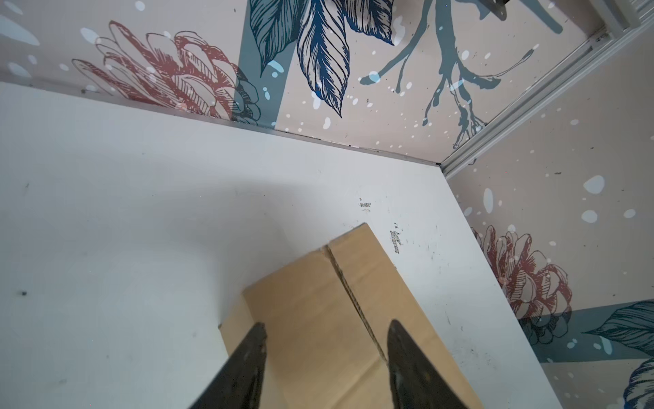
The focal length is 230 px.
Point (x=196, y=49) is how far from the camera? Give it in inches. No need to be exact. Write numbers in words. Fourteen inches.
Is point (x=460, y=228) at less than 40 inches from the camera? Reply YES or NO. YES.
How far apart are point (x=196, y=49) and point (x=368, y=194) in real space, point to point? Give it in inches. No need to be exact. Write numbers in words. Fifteen inches.
At what distance from the camera does point (x=368, y=194) appear? Give it in inches. No need to be exact. Write numbers in words. Twenty inches.
Less than 50 inches between the lens and point (x=375, y=110)? Reply YES or NO. YES.
Could you figure out which of point (x=202, y=260) and point (x=577, y=365) is farther away? Point (x=577, y=365).
